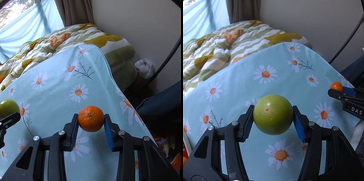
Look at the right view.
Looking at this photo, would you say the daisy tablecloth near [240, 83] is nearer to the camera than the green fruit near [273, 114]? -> no
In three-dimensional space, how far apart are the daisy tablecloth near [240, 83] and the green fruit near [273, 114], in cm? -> ~14.7cm
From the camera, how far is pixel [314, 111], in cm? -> ~18.2cm
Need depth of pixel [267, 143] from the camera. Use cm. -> ~14.5cm
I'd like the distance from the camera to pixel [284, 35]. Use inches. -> ~17.8in
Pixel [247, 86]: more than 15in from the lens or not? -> no
